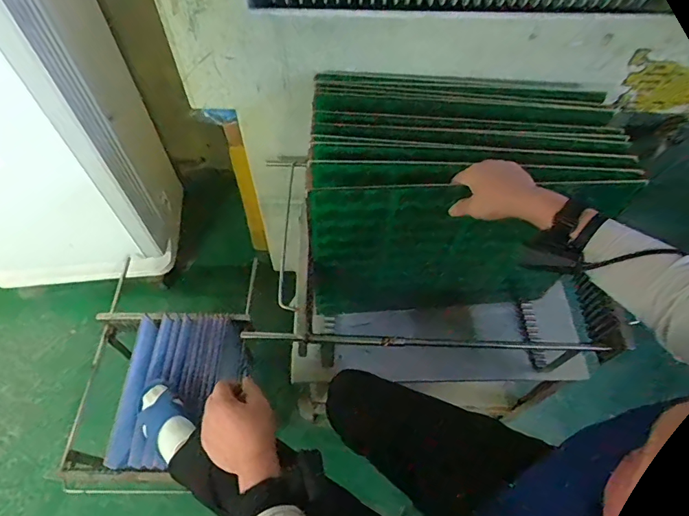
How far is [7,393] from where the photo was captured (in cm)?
140.7

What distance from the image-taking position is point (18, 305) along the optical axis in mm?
1571

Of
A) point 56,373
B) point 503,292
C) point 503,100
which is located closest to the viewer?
point 503,100

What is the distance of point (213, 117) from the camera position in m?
1.193

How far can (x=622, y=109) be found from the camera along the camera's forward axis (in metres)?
0.841

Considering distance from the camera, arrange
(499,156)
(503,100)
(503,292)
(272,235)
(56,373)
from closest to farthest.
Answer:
(499,156) < (503,100) < (503,292) < (272,235) < (56,373)

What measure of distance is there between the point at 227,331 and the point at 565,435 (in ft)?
3.138

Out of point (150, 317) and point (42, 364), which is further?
point (42, 364)

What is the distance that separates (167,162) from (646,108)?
151.9 centimetres

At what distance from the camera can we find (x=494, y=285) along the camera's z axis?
915mm

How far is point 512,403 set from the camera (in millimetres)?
1218

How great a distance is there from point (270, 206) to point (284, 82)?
1.142 feet

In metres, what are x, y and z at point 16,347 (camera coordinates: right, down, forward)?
(-1.066, 0.291, 1.462)

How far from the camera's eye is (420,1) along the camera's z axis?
0.874m

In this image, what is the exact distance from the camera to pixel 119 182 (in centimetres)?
121.7

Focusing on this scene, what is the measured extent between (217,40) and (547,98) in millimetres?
584

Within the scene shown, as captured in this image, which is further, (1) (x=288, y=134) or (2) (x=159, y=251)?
(2) (x=159, y=251)

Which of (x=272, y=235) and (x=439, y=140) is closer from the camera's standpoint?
(x=439, y=140)

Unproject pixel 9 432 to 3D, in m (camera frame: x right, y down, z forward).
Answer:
(-1.010, 0.528, 1.360)

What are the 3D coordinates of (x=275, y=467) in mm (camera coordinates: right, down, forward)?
(-79, 239, 513)

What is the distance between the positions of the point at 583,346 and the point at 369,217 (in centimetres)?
41.9

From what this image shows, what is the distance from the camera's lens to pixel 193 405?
1150 mm

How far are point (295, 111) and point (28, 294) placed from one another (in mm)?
1303
